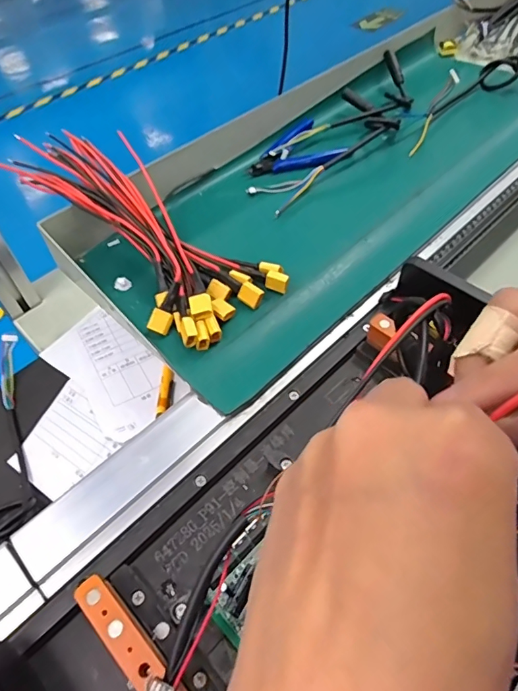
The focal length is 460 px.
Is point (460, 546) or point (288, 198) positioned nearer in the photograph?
point (460, 546)

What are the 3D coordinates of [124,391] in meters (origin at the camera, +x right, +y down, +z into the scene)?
(-0.127, 0.043, 0.436)

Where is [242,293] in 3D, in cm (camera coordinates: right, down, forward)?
(-1.3, -4.2, 37.1)

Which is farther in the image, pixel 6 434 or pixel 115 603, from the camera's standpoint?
pixel 6 434

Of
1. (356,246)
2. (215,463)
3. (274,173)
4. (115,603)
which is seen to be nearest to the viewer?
(115,603)

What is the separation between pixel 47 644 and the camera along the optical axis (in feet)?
0.827

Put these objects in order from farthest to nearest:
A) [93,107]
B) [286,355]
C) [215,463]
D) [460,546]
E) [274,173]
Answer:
[93,107]
[274,173]
[286,355]
[215,463]
[460,546]

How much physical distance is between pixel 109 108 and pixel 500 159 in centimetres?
225.3

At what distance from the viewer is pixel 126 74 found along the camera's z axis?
88.11 inches

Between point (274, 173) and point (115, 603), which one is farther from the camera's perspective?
point (274, 173)

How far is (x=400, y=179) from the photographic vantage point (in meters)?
0.466

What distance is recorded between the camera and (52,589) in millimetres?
269

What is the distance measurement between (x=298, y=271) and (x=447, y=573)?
331mm

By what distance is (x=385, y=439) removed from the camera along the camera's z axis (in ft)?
0.336

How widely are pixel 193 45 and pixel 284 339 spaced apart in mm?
2581

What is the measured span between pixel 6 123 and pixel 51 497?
212.8 centimetres

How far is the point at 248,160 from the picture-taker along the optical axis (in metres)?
0.501

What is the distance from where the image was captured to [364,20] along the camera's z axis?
2.393 m

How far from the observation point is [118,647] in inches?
8.91

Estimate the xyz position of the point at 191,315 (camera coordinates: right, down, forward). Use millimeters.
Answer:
(-50, -22, 344)

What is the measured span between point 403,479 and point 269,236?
35.5 centimetres

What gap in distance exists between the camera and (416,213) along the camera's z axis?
437 millimetres

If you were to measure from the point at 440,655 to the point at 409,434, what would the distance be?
40 millimetres
